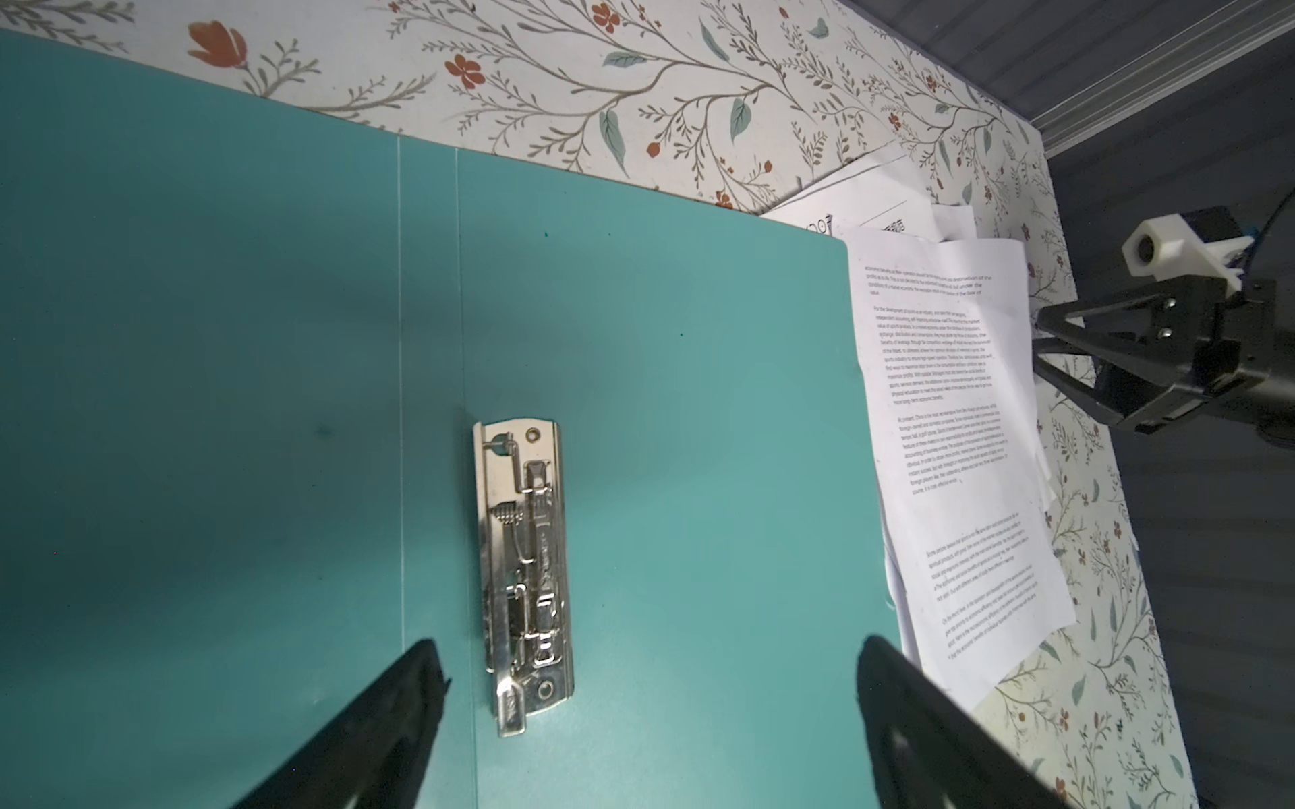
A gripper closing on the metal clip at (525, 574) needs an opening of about 3.1 cm.
